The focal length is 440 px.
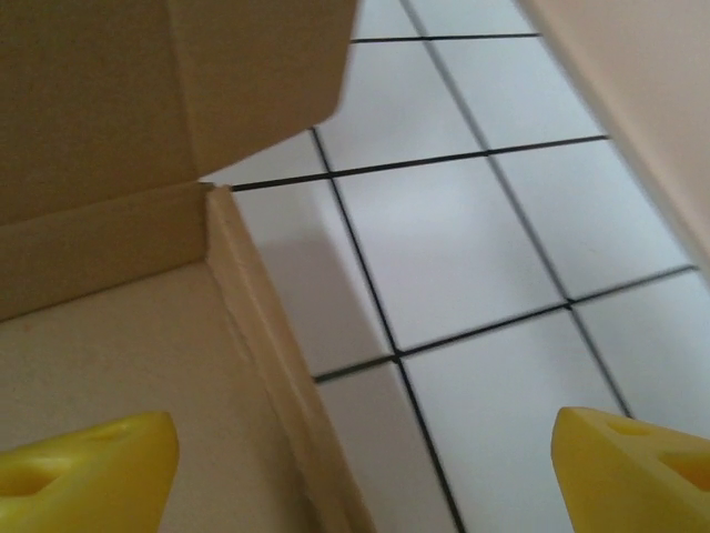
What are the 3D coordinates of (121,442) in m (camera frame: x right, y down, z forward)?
(-0.041, 0.030, 0.076)

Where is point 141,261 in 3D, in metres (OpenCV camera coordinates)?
(-0.084, -0.004, 0.172)

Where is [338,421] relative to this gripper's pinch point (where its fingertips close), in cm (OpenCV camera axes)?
(-0.8, 2.6, 8.3)

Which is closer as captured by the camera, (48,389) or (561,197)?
(48,389)

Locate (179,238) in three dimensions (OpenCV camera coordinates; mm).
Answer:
(-68, -13, 170)

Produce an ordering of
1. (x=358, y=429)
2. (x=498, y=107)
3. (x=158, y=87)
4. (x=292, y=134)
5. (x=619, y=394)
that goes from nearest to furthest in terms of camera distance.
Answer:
(x=158, y=87)
(x=292, y=134)
(x=358, y=429)
(x=619, y=394)
(x=498, y=107)

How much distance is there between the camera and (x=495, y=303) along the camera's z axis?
0.216 metres

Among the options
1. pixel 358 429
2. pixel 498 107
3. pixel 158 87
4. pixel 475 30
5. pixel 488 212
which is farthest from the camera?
pixel 475 30

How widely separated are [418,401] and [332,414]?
1.49 inches

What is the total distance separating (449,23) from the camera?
0.310m

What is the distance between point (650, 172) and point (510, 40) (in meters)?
0.135

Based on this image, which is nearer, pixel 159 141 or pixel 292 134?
pixel 159 141

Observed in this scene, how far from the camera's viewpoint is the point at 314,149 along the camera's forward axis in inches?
9.23

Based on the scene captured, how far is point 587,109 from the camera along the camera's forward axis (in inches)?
11.88

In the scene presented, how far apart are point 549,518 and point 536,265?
0.389ft

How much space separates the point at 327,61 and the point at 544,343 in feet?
0.534

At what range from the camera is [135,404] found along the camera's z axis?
0.163 metres

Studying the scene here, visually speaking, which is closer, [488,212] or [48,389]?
[48,389]

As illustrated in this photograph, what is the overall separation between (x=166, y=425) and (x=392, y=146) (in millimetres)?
197

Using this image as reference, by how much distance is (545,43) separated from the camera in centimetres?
32.6

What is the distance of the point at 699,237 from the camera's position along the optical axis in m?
0.271

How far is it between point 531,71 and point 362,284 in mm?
215

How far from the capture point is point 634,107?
0.303 m

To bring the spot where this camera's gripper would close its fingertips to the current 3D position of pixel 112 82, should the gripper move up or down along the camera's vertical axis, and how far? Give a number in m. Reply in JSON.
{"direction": "up", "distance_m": 0.079}

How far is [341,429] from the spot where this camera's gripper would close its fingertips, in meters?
0.088

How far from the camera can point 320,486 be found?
0.148m

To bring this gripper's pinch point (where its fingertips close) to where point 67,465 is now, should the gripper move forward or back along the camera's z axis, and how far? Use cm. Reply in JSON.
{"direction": "back", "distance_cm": 2.4}
